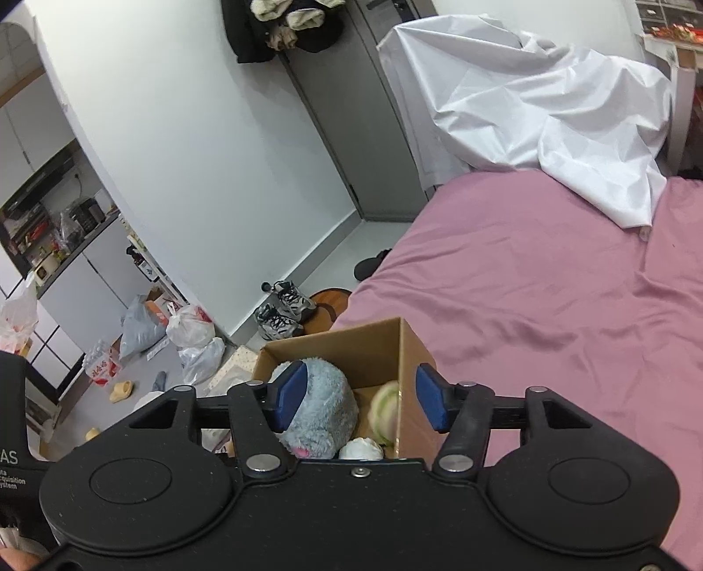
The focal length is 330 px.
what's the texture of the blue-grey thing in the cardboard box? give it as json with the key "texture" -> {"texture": "fluffy"}
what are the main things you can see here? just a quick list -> bed, cardboard box, soft toys, shoes, plastic bags, door, gripper
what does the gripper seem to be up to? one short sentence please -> it seems to be putting soft toys into a box or taking them out.
The spot at pixel (358, 88) is it farther from camera than the crumpled white sheet at (549, 110)? Return a boolean. -> true
Estimate how far from the lens the point at (387, 413) is. Give it in inches. No need to be exact. -> 11
